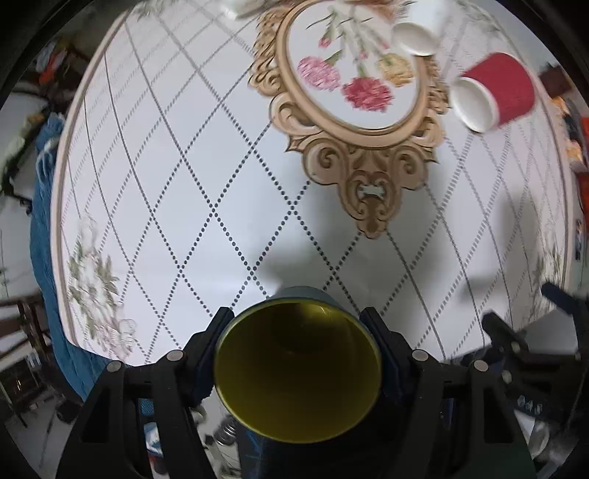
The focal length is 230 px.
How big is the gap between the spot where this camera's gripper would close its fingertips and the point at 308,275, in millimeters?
55

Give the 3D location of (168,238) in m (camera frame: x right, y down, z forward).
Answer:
(-0.118, -0.010, 0.184)

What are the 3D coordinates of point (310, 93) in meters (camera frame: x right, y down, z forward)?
(0.013, -0.143, 0.169)

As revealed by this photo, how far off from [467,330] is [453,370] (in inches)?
7.11

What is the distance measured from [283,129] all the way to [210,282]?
5.78 inches

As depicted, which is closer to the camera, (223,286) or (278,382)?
(278,382)

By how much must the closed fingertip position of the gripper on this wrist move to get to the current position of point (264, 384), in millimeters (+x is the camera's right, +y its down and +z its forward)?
(-16, 36, -28)

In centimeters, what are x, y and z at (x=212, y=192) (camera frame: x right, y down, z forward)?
(-7.1, -4.9, 17.9)

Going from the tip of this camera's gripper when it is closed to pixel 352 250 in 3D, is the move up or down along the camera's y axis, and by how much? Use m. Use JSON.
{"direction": "up", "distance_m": 0.035}

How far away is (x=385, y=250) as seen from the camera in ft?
0.59

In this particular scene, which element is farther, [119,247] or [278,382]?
[119,247]

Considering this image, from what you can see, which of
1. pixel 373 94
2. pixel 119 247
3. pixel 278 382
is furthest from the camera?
pixel 119 247

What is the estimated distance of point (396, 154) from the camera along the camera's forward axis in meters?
0.17

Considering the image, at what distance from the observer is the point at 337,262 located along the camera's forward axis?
7.13 inches

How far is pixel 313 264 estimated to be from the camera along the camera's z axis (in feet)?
0.60

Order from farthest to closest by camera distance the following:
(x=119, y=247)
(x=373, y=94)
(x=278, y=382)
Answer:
(x=119, y=247) > (x=373, y=94) > (x=278, y=382)

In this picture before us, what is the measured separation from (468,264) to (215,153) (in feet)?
0.86

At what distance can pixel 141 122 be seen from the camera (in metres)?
0.17

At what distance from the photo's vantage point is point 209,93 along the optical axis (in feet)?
0.56

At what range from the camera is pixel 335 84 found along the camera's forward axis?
0.17 metres

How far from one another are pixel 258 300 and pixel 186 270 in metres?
0.07

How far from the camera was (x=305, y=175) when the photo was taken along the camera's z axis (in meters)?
0.18

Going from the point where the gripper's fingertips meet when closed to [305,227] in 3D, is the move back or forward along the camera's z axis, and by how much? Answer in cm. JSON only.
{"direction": "forward", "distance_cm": 4.9}

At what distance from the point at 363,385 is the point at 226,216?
0.16m

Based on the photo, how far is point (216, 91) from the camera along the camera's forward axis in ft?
0.56

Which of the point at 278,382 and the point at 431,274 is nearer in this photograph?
the point at 278,382

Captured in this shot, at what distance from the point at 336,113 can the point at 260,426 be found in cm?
22.3
